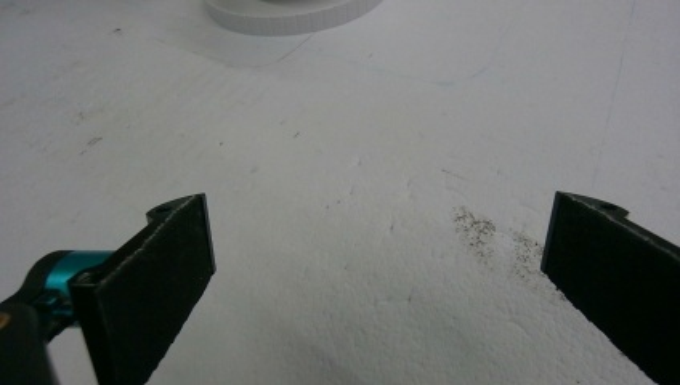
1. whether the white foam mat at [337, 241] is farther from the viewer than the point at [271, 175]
No
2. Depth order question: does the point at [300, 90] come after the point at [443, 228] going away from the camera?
Yes
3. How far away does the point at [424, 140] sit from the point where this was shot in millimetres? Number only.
188
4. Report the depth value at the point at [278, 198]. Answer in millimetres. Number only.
174
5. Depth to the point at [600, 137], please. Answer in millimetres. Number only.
179
